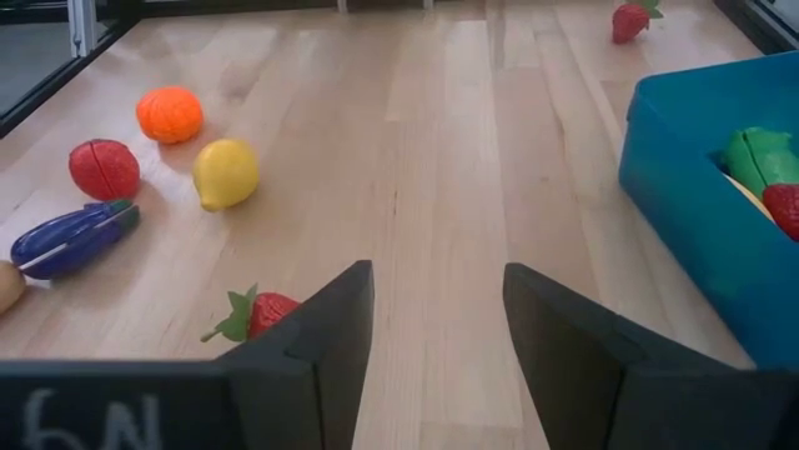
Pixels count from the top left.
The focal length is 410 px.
> Would the right arm have the shorter reach to the red strawberry located at 780,194, if arms stood at the photo's left and right edges?
yes
> If a sheet slid horizontally across the camera's lens and covered the red strawberry located at 780,194 before the lemon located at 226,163, which side did it come in from, left or right?
right
